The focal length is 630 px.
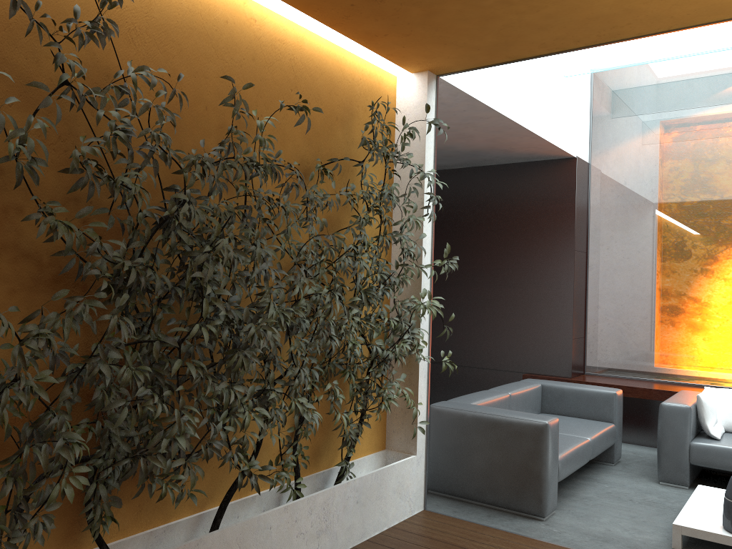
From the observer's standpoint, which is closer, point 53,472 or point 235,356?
point 53,472

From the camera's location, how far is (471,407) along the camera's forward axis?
459 centimetres

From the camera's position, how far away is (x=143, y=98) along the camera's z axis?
2659mm

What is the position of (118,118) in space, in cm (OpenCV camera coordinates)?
(-96, -60, 245)

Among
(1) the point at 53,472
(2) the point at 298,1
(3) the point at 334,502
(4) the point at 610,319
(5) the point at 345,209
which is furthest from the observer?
(4) the point at 610,319

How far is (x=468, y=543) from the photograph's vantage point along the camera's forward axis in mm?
3774

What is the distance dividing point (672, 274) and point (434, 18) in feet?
15.0

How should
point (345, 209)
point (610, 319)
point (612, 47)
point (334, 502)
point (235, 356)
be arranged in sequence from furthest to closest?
point (610, 319), point (612, 47), point (345, 209), point (334, 502), point (235, 356)

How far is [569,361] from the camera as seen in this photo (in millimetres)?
6853

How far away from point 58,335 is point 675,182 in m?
6.41

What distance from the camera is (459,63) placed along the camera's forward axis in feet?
13.6

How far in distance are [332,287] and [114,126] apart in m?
1.77

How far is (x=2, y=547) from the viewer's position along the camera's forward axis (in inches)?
83.7

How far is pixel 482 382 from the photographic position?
745 centimetres

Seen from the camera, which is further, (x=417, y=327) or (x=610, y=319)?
(x=610, y=319)

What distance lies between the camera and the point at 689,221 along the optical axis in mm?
6648

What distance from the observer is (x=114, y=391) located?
2448 mm

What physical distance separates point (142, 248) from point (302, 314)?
31.0 inches

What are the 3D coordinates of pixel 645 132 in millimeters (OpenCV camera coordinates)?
(3053, -1552, 6934)

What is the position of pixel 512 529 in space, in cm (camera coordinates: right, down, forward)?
(94, 163, 405)

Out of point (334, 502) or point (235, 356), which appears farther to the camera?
point (334, 502)

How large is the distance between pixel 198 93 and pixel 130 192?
84 cm

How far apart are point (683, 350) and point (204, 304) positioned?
582cm
